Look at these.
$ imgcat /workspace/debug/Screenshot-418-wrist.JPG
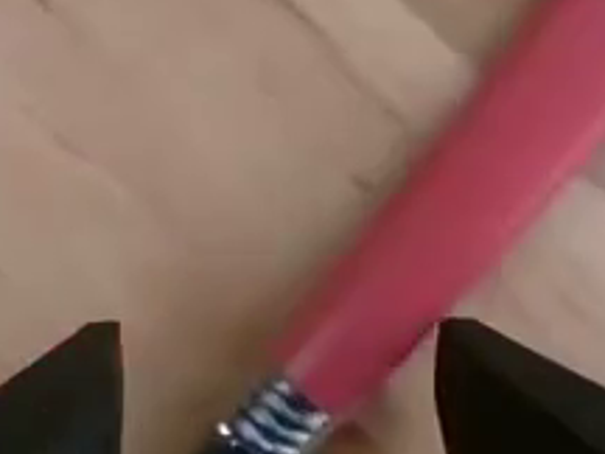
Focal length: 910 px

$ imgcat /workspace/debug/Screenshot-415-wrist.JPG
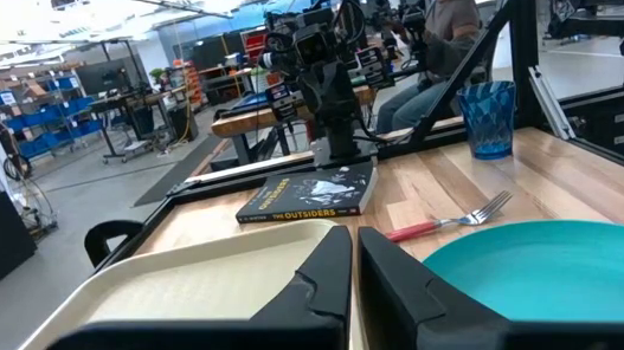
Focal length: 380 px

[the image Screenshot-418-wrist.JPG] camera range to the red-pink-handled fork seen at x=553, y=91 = 11.6 cm.
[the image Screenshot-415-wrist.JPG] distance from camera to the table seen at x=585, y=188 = 46.4 cm.
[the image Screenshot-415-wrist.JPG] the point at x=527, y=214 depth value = 44.5 cm.
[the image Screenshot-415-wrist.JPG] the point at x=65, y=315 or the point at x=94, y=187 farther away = The point at x=94, y=187.
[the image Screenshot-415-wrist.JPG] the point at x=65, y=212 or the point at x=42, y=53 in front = The point at x=65, y=212.
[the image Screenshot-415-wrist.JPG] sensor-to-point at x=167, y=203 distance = 78.4 cm.
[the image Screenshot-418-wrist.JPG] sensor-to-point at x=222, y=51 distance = 12.2 cm.
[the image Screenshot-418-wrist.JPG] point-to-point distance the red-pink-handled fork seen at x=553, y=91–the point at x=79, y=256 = 6.4 cm.
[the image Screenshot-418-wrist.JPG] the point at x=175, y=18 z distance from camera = 12.3 cm.
